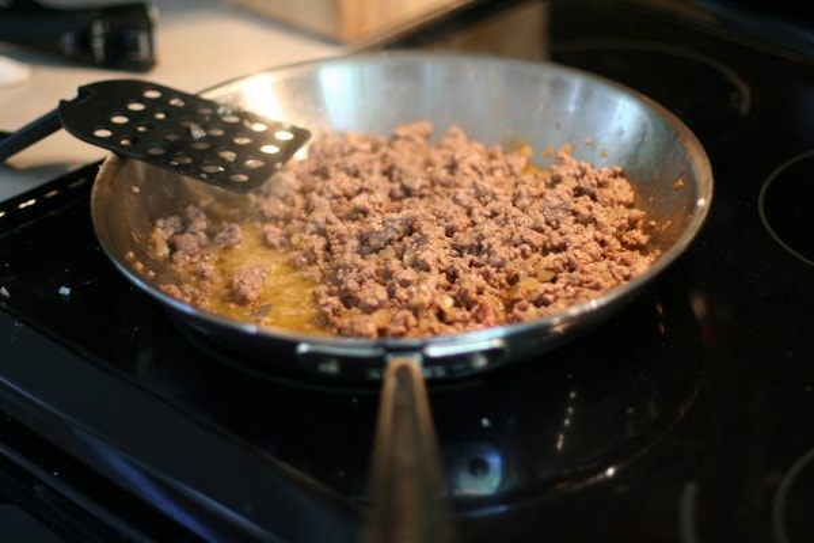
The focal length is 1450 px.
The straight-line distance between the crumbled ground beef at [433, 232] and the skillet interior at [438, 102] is 14.2 centimeters.
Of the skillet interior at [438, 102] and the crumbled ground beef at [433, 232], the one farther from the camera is the skillet interior.
